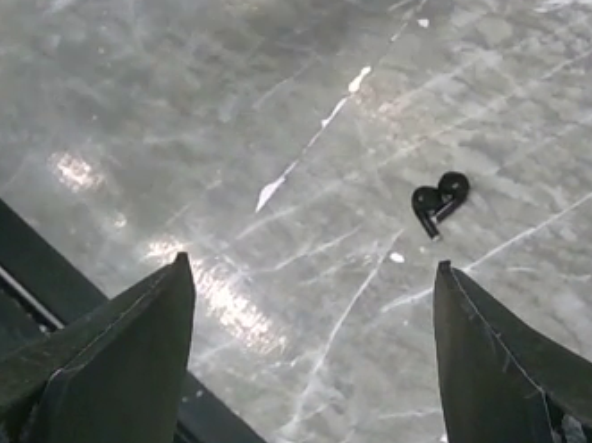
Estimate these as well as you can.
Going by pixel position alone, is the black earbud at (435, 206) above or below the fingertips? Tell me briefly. In the picture, the black earbud at (435, 206) is above the fingertips.
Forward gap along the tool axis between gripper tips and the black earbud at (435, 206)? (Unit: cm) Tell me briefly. The black earbud at (435, 206) is 17.4 centimetres ahead.
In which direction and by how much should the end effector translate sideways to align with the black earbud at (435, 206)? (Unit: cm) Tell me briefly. Approximately 6.2 centimetres right.
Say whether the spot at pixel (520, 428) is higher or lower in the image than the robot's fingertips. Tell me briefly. The spot at pixel (520, 428) is lower in the image.
